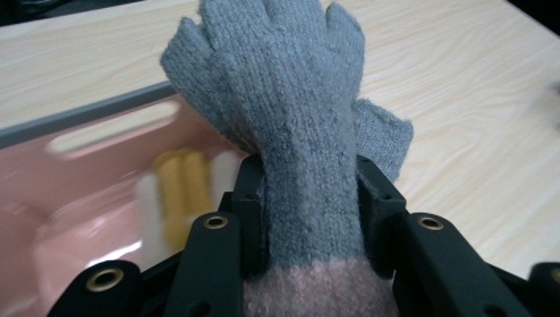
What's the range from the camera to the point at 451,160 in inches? 12.2 in
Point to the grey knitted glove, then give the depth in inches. 291,112, 3.4 in
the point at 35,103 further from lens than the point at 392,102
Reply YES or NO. NO
